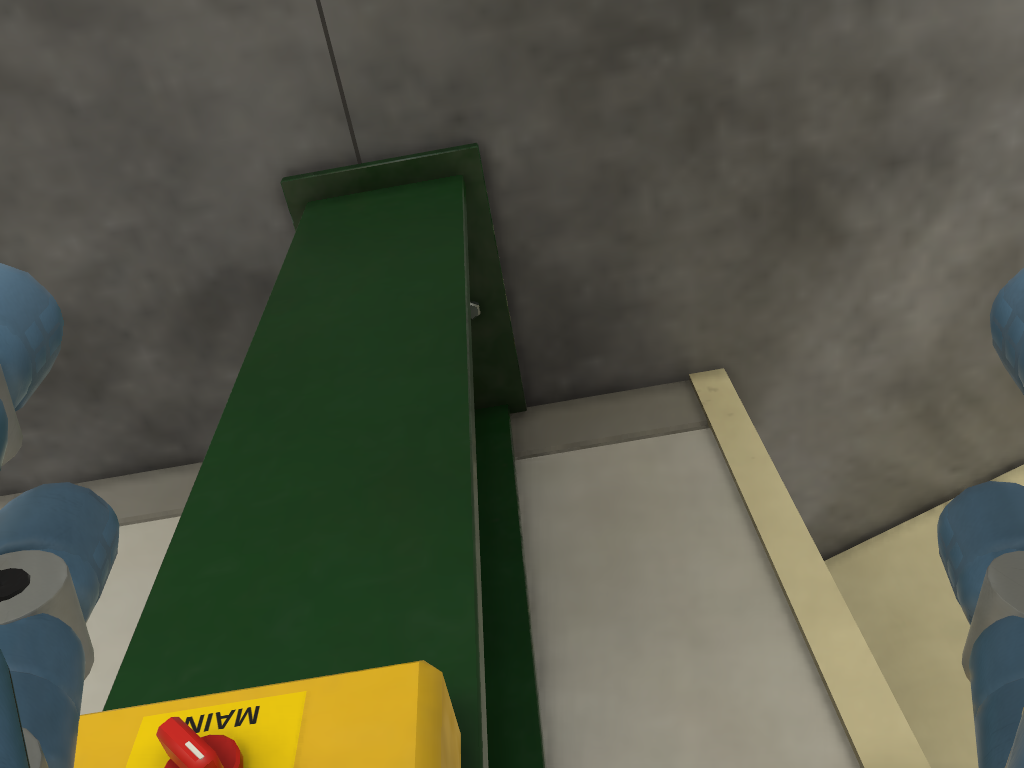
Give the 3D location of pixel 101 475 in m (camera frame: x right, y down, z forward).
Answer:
(-0.738, 0.165, 1.606)

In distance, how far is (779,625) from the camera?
1083 millimetres

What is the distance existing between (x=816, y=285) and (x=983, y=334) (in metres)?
0.332

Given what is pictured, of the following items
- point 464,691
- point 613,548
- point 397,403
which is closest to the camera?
point 464,691

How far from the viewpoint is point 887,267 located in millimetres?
1481

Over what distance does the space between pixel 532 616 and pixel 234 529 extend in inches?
22.10

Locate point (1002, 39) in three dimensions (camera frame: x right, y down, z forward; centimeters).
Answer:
(71.4, -50.2, 130.0)

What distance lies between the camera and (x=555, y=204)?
4.564ft

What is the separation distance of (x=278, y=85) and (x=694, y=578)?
2.941ft

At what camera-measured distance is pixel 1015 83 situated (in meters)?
1.334

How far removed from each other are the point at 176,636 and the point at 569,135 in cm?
96.5

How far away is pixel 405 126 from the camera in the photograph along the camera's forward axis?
1.316 m

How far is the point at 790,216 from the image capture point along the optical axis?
1.424 meters

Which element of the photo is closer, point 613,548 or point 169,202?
point 613,548

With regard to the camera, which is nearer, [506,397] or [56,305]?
[56,305]

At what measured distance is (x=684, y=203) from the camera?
55.21 inches

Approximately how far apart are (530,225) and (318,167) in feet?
1.099

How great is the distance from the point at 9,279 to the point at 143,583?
4.440ft

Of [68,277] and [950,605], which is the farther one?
[950,605]

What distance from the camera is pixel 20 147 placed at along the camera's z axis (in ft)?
4.263

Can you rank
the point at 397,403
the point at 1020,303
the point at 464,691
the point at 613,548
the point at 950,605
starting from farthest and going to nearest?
1. the point at 950,605
2. the point at 613,548
3. the point at 397,403
4. the point at 464,691
5. the point at 1020,303

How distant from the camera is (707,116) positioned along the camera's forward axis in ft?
4.375

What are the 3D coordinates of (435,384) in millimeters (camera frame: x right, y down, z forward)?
(-71, 0, 827)
